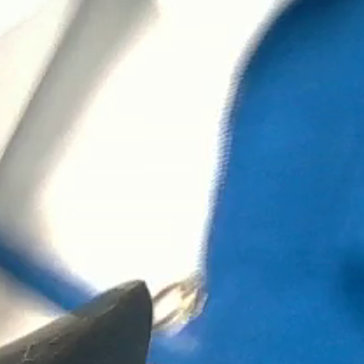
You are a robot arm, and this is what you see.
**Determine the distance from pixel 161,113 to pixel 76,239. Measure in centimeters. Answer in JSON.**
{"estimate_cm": 7.7}

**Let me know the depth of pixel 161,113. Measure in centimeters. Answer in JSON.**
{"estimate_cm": 33.7}

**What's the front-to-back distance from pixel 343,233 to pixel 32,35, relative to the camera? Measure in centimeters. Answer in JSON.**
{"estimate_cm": 9.0}

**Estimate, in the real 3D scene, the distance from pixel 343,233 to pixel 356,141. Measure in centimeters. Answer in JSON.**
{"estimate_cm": 3.7}

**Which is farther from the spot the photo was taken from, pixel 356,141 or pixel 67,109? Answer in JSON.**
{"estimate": "pixel 67,109"}

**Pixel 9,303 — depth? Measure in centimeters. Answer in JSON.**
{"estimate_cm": 37.4}

